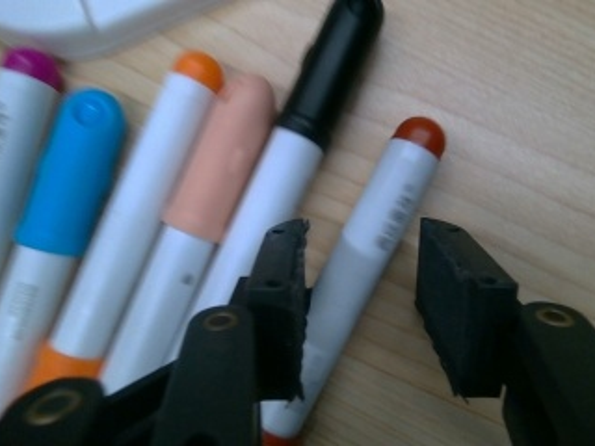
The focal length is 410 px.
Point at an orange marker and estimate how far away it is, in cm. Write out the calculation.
Location: (73, 352)
Edges: (103, 214), (154, 236)
Apparent size = √((154 - 103)² + (236 - 214)²) = 56 px
Actual size ≈ 1.5 cm
Depth = focal length · actual size / apparent size = 410 · 1.5 / 56 = 11.0 cm
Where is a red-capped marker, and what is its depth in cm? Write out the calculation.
Location: (385, 209)
Edges: (322, 269), (371, 293)
Apparent size = √((371 - 322)² + (293 - 269)²) = 55 px
Actual size ≈ 1.4 cm
Depth = focal length · actual size / apparent size = 410 · 1.4 / 55 = 10.4 cm
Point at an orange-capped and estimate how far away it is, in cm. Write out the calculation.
Location: (196, 64)
Edges: (180, 57), (221, 78)
Apparent size = √((221 - 180)² + (78 - 57)²) = 46 px
Actual size ≈ 1.2 cm
Depth = focal length · actual size / apparent size = 410 · 1.2 / 46 = 10.7 cm
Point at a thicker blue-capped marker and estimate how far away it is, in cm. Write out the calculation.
Location: (75, 171)
Edges: (48, 252), (103, 92)
Apparent size = √((103 - 48)² + (252 - 92)²) = 169 px
Actual size ≈ 4.7 cm
Depth = focal length · actual size / apparent size = 410 · 4.7 / 169 = 11.4 cm
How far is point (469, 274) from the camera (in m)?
0.07
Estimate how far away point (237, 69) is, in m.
0.13
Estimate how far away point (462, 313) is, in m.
0.07
